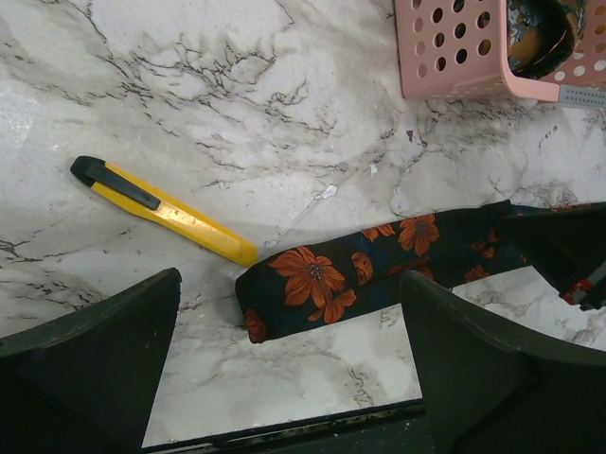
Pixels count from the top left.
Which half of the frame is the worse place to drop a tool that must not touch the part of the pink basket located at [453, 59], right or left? right
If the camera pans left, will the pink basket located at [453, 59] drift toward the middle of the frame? no
